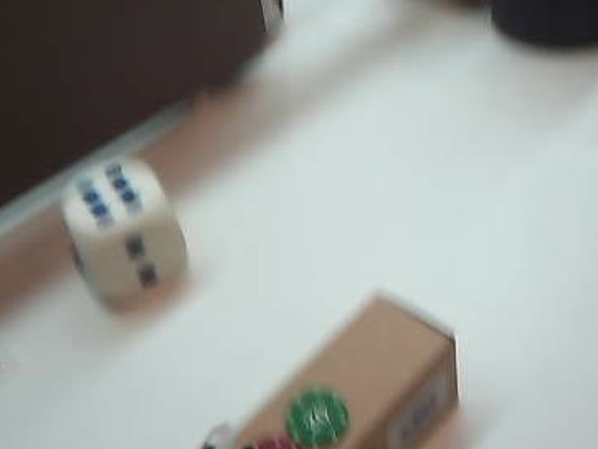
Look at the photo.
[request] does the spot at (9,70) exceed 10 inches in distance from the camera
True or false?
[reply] True.
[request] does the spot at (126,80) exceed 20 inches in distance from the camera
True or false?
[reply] True.
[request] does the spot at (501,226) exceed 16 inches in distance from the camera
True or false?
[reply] True.
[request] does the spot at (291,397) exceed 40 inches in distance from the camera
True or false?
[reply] False.
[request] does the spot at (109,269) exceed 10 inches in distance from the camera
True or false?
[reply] True.
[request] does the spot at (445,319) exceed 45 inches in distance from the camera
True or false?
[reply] False.
